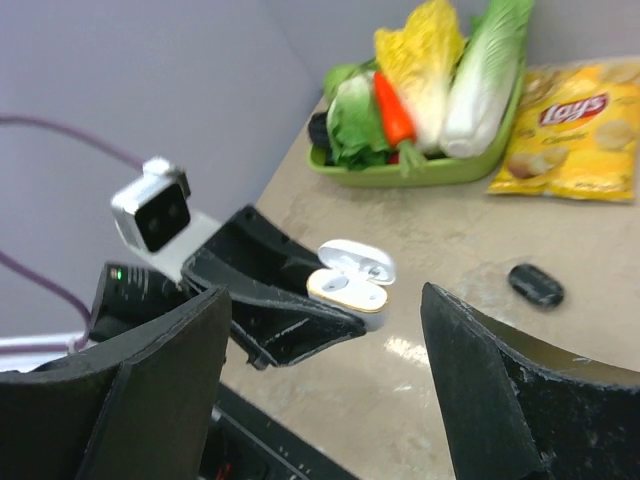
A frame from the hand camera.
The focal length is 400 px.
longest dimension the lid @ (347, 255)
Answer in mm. 50 mm
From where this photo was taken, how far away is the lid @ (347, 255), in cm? 24.8 cm
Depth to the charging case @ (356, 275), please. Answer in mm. 249 mm
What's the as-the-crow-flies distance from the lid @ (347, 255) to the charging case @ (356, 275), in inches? 0.5 in
